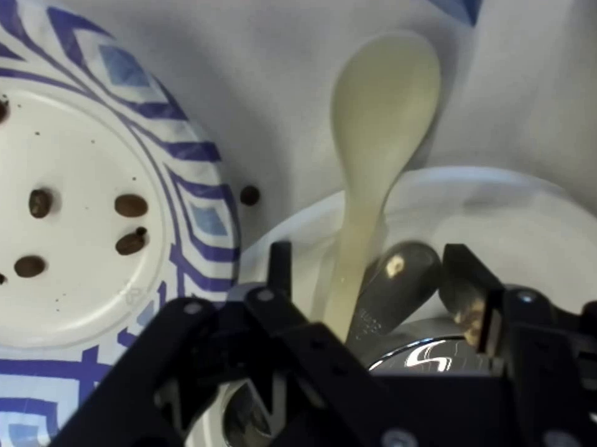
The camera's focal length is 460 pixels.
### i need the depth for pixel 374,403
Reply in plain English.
Looking through the camera, pixel 374,403 is about 7.7 centimeters away.

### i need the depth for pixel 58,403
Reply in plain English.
Looking through the camera, pixel 58,403 is about 15.8 centimeters away.

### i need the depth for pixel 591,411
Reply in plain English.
Looking through the camera, pixel 591,411 is about 7.8 centimeters away.

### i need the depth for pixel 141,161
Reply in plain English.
Looking through the camera, pixel 141,161 is about 15.8 centimeters away.

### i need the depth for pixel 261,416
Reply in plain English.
Looking through the camera, pixel 261,416 is about 19.1 centimeters away.

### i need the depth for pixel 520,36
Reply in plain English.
Looking through the camera, pixel 520,36 is about 17.2 centimeters away.

